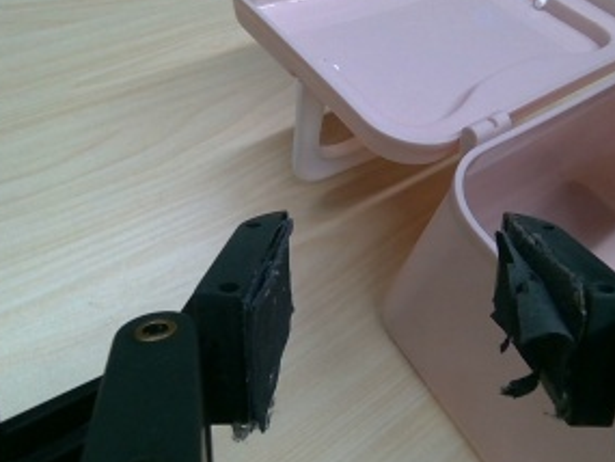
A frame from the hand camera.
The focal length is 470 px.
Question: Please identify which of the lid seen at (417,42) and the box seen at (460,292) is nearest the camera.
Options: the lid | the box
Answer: the box

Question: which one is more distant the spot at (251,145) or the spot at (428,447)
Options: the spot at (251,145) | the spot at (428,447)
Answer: the spot at (251,145)

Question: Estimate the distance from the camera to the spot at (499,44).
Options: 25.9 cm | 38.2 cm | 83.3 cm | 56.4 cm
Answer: 25.9 cm

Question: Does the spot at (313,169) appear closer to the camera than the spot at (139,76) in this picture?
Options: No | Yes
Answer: Yes

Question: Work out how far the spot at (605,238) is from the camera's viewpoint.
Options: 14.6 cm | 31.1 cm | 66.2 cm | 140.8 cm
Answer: 31.1 cm

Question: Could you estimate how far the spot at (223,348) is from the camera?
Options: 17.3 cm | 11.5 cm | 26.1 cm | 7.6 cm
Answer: 7.6 cm

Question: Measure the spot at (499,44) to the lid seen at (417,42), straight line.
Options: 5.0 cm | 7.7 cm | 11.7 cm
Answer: 5.0 cm

